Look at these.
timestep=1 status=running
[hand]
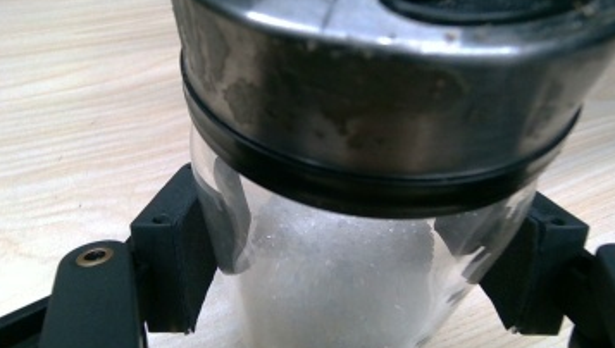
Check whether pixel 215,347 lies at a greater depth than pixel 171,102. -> No.
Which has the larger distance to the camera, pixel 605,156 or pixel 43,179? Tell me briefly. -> Pixel 605,156, I'd say.
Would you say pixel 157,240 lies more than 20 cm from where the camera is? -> No.
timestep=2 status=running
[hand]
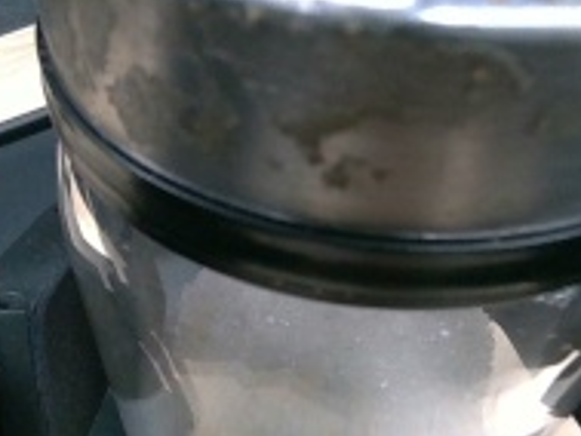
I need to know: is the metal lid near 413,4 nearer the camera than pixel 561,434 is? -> Yes.
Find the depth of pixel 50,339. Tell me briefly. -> Somewhere near 7.3 cm.
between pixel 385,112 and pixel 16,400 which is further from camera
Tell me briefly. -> It's pixel 16,400.
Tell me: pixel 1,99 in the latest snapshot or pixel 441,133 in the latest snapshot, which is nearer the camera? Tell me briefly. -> That's pixel 441,133 in the latest snapshot.
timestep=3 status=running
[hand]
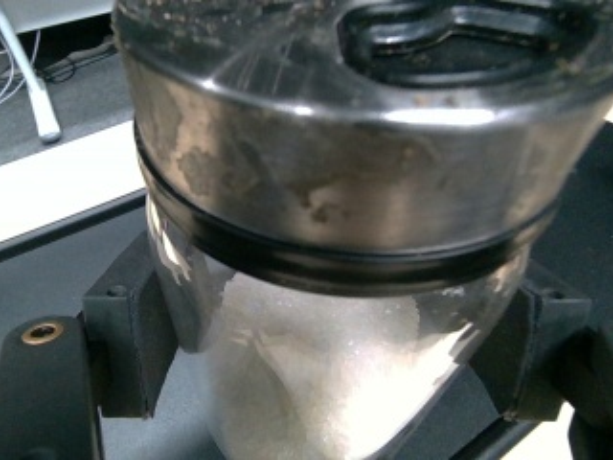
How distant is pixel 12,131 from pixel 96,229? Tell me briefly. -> My estimate is 173.4 cm.
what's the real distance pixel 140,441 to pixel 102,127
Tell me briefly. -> They're about 166.6 cm apart.
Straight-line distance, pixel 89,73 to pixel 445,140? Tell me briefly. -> About 225.3 cm, straight-line.
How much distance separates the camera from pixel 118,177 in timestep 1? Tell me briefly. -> Maybe 17.7 cm.
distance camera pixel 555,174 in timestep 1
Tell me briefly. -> Its depth is about 19.5 cm.
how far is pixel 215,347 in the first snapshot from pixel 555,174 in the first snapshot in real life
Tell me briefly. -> About 18.4 cm apart.
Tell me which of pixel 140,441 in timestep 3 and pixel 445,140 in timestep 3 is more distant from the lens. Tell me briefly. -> Pixel 140,441 in timestep 3 is deeper.
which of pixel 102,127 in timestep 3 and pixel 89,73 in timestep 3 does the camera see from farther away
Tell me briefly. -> My answer is pixel 89,73 in timestep 3.
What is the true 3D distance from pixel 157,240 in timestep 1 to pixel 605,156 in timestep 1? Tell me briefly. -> It's about 23.9 cm.
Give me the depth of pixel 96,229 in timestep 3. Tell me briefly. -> Its depth is about 21.9 cm.
